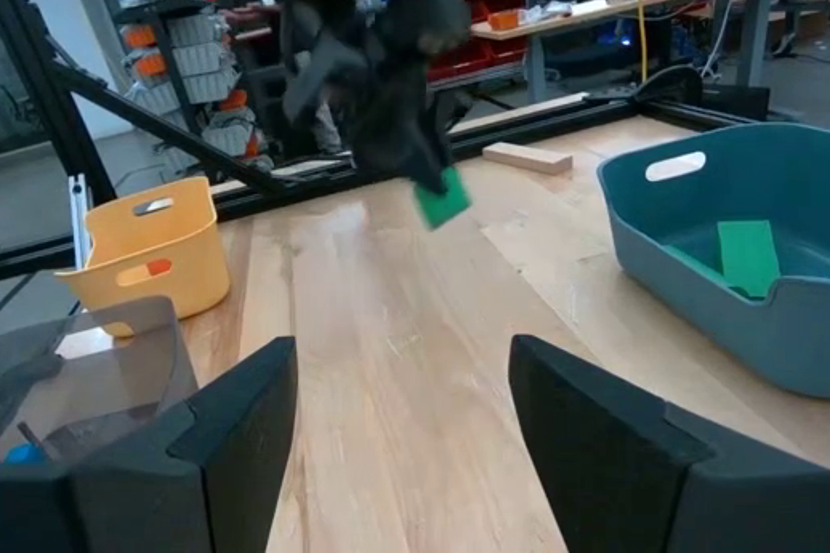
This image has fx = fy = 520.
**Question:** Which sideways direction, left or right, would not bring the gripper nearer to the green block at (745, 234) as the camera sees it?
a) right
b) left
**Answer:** b) left

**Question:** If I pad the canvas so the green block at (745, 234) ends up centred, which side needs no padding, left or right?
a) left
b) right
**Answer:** a) left

